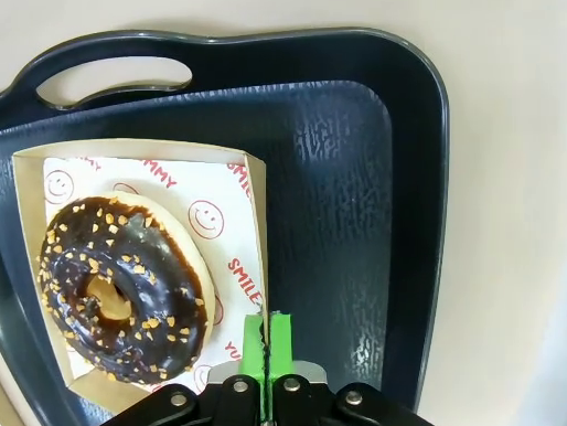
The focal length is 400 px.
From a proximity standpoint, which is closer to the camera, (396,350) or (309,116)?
(309,116)

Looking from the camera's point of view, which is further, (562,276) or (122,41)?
(562,276)

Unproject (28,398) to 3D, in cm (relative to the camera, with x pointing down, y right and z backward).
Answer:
(14.8, -20.4, -25.1)

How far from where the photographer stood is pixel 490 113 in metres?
0.156

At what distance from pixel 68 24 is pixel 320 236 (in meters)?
0.165

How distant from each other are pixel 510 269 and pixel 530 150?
0.201ft

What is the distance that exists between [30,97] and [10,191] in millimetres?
74

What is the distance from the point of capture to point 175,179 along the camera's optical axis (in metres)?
0.144

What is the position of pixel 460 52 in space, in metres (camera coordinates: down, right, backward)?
(-0.068, 0.075, -0.149)

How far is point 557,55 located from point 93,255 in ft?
0.694

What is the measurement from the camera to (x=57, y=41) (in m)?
0.170

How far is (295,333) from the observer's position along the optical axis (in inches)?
8.25

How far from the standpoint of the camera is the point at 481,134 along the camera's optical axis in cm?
16.0

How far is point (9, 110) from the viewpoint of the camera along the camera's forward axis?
175mm

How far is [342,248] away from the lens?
0.188 metres

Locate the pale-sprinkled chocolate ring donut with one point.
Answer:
(153,278)

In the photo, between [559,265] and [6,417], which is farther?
[6,417]

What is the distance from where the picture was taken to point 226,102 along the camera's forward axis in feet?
0.562
